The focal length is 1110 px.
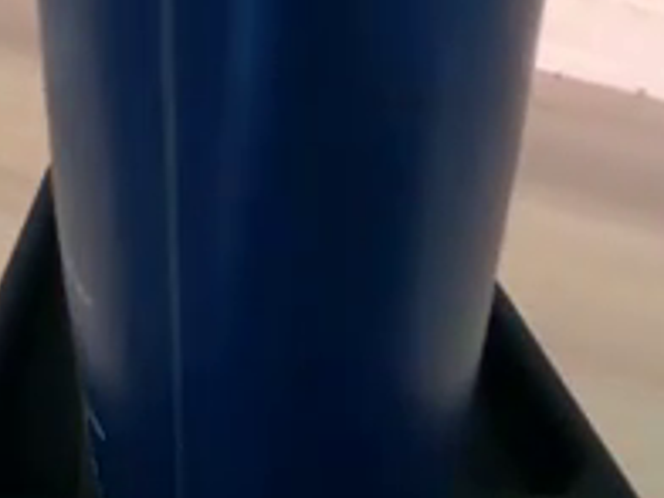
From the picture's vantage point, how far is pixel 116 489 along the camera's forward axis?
71mm

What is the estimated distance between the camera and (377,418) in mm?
65

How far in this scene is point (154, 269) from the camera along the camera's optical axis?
60mm

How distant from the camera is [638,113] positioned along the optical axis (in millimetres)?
661

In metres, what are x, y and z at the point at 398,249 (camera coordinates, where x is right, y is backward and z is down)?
(0.003, -0.059, 0.000)

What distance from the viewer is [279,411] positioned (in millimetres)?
63

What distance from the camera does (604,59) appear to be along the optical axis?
0.684 metres

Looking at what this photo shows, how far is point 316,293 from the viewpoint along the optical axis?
0.195 feet

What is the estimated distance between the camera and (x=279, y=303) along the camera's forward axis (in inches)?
2.34

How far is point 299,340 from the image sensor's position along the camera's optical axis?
61 millimetres

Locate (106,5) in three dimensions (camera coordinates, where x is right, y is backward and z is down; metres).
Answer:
(-0.011, -0.055, -0.012)

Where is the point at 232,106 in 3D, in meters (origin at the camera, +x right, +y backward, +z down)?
(-0.005, -0.054, -0.007)

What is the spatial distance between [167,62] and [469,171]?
0.017 m
